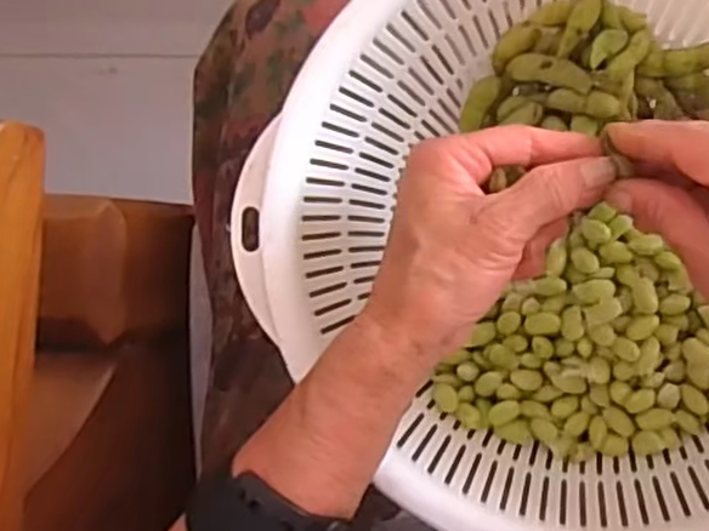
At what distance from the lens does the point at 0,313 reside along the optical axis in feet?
1.203

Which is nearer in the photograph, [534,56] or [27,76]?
[534,56]

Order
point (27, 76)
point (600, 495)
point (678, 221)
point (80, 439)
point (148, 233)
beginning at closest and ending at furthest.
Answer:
point (678, 221), point (600, 495), point (80, 439), point (148, 233), point (27, 76)

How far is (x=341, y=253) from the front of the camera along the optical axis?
39.8cm

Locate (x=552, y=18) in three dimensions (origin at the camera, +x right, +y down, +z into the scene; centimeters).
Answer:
(9.4, -11.7, 37.4)

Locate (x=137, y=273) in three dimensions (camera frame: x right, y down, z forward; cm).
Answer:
(-12.0, 0.4, 47.6)

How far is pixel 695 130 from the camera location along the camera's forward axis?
0.933 feet

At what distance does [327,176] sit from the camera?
1.255 feet

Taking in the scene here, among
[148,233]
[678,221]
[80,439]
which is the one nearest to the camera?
[678,221]

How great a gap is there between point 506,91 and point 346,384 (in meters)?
0.178

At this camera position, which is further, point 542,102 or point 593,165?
point 542,102

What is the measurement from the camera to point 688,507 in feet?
1.101

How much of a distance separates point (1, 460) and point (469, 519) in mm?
200

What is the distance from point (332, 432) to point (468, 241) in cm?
8.7

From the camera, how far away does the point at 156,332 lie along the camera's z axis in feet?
1.605

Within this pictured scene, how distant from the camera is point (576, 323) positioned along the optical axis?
38.2 cm

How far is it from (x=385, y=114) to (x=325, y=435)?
0.165 m

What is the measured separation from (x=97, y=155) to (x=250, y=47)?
1.788 ft

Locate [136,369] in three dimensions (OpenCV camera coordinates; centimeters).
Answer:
(-12.0, 5.7, 47.8)

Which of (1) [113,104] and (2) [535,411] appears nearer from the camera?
(2) [535,411]

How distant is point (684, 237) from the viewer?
299mm

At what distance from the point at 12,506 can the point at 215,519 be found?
4.89 inches

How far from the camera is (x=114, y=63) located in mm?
926
